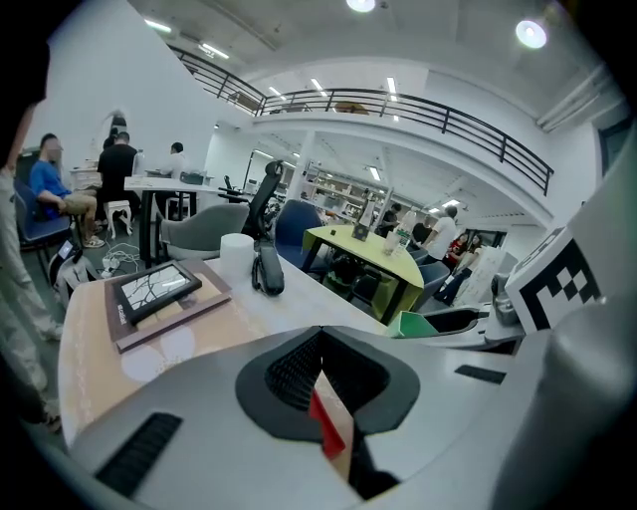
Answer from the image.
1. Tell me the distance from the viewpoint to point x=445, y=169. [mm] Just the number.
2258
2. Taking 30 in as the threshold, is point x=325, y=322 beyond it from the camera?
no
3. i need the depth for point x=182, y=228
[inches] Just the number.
19.8
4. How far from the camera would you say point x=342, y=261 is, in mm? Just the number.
1662
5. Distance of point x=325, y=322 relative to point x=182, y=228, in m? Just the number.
0.679
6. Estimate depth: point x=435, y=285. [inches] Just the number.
27.5
